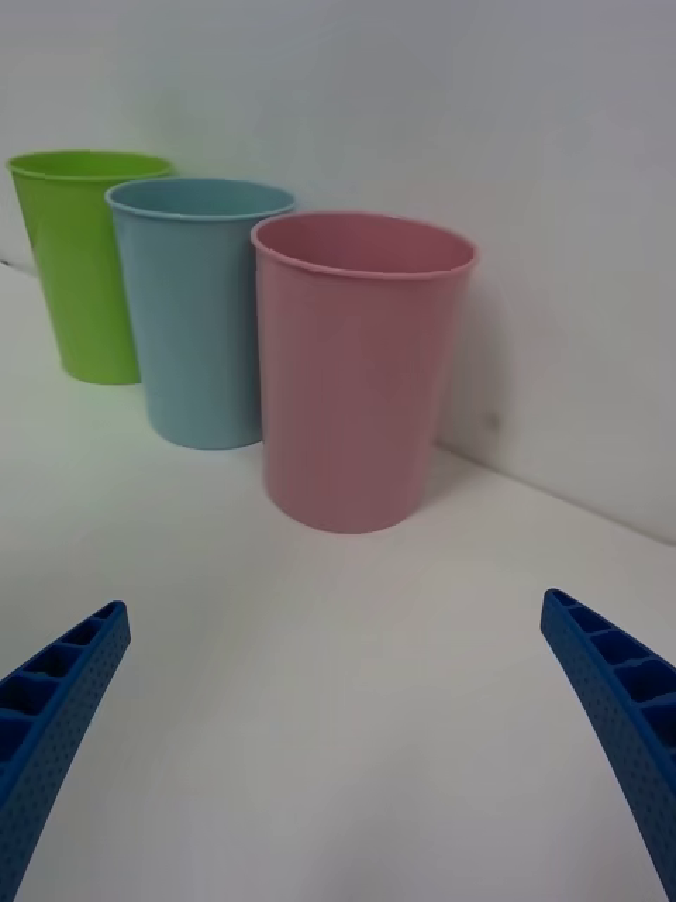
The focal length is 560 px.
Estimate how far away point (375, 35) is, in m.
0.436
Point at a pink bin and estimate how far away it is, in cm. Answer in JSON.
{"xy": [358, 408], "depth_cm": 39.9}
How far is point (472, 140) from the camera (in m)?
0.431
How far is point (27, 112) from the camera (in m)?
0.719
